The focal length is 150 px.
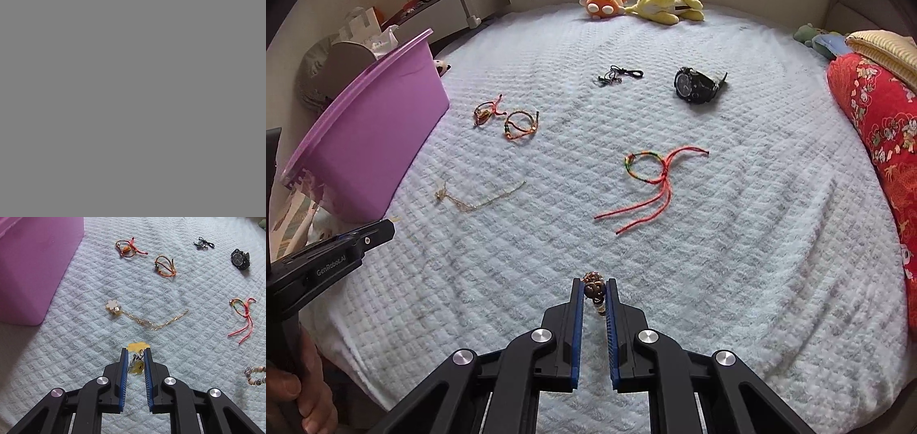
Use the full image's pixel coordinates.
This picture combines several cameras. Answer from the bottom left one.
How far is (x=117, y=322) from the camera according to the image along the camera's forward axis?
0.236 m

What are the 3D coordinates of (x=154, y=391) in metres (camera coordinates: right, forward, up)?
(0.012, 0.077, -0.037)

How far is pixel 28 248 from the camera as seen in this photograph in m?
0.134

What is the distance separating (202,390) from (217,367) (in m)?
0.047

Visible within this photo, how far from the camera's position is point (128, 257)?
0.304 metres

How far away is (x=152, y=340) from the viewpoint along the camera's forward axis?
0.733 ft

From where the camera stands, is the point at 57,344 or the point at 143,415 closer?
the point at 143,415

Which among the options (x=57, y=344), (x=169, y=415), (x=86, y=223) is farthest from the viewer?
(x=86, y=223)

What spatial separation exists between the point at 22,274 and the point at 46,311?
0.343 feet

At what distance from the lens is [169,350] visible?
0.219 metres

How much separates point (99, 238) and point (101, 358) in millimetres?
312

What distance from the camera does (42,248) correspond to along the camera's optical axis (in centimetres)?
16.5

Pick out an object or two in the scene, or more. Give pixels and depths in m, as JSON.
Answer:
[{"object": "pale blue bedspread", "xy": [92, 346], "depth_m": 0.216}, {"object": "purple bin", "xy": [15, 254], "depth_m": 0.113}, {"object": "white flower pendant", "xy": [113, 305], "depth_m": 0.247}, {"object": "yellow flower charm", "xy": [137, 346], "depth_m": 0.130}]

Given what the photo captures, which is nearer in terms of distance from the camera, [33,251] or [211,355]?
[33,251]

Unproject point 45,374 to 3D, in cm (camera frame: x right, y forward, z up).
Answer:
(-13.3, 19.0, -7.8)

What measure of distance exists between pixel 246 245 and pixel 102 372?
70.8 centimetres

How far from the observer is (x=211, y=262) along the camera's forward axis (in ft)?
1.051

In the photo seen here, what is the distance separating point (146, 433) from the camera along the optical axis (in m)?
0.165
